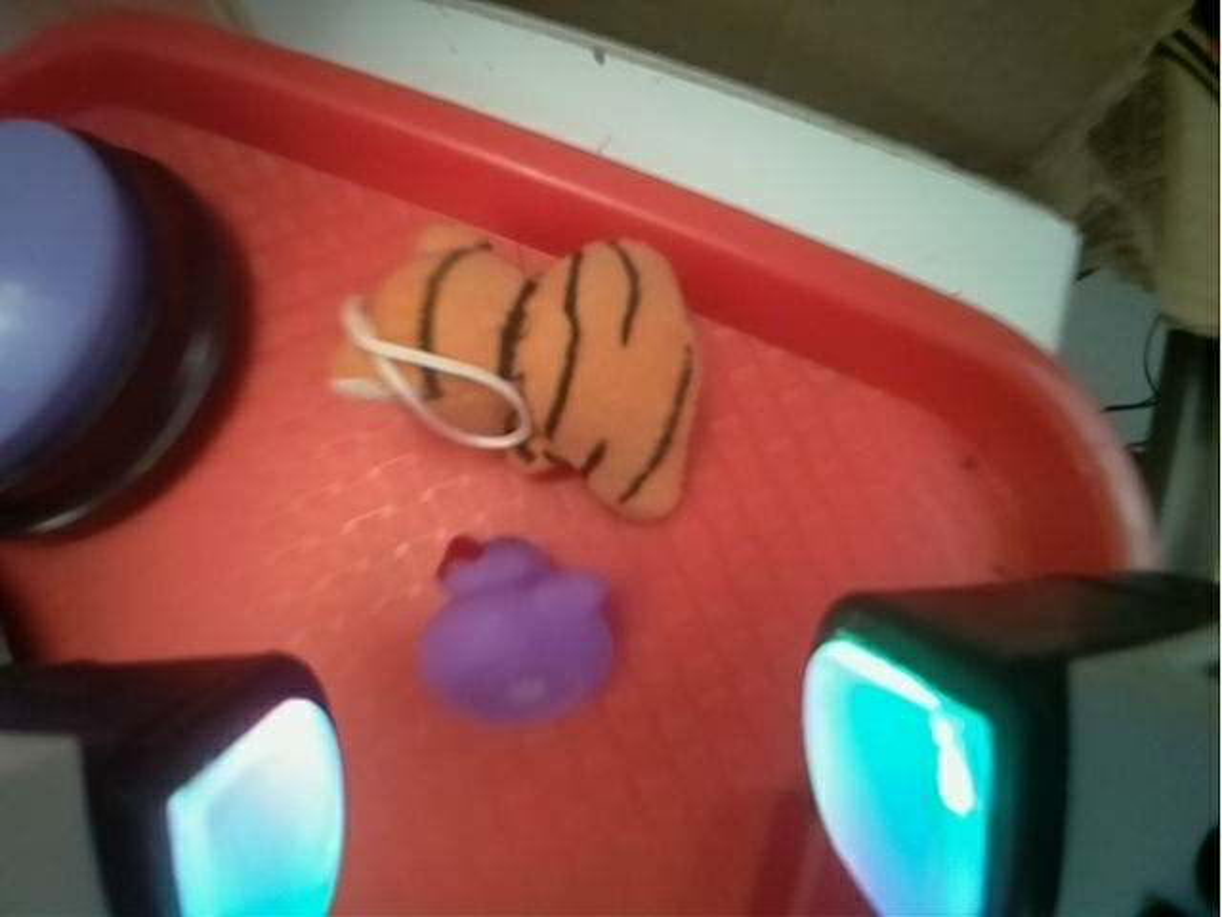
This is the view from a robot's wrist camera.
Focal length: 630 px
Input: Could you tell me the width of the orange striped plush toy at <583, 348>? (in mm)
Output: Approximately 36 mm.
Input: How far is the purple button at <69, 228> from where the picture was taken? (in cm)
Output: Approximately 9.8 cm.
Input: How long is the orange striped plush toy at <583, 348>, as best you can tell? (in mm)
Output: Approximately 52 mm.
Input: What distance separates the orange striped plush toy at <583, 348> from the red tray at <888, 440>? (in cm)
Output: Approximately 7.4 cm.
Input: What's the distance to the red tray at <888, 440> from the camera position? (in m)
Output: Approximately 0.130 m.
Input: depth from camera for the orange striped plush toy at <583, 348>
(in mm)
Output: Approximately 95 mm.
